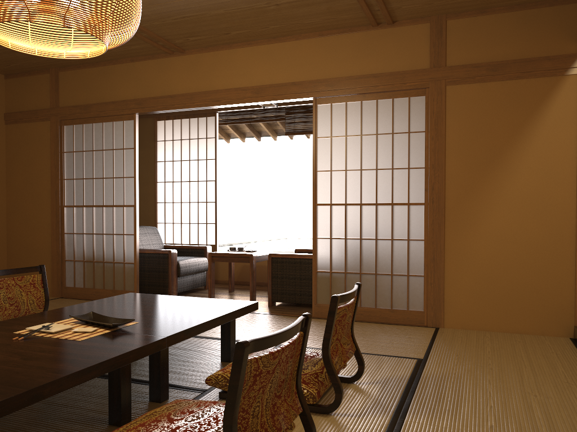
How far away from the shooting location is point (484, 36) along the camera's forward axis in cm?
386

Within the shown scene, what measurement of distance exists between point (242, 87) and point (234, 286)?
2390 millimetres

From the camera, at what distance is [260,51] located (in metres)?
4.55

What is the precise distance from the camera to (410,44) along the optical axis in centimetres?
407

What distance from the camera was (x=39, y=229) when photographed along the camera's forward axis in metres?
5.56

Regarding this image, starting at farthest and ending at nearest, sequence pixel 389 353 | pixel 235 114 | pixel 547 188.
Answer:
1. pixel 235 114
2. pixel 547 188
3. pixel 389 353

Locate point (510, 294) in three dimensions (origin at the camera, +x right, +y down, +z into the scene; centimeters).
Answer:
(170, 53, 383)

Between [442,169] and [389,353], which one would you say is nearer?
[389,353]

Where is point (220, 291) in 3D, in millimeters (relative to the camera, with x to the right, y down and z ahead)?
(-802, 777, 5903)

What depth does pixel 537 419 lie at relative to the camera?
2217 millimetres

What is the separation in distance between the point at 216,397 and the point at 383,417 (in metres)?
0.82

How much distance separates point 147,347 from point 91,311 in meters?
0.67

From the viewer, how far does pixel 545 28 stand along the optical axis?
3.71m

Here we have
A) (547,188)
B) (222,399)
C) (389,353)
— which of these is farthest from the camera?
(547,188)

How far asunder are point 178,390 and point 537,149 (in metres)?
3.05

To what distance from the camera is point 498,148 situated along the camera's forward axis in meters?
3.84

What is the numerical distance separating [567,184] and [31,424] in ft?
12.1

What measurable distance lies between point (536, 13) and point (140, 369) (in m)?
3.73

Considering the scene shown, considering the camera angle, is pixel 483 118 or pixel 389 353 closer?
pixel 389 353

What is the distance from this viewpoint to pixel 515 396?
2498mm

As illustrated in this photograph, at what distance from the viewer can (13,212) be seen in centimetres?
569

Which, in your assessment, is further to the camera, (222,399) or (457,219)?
(457,219)

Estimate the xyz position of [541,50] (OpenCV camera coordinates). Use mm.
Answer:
(1885, -1308, 3725)
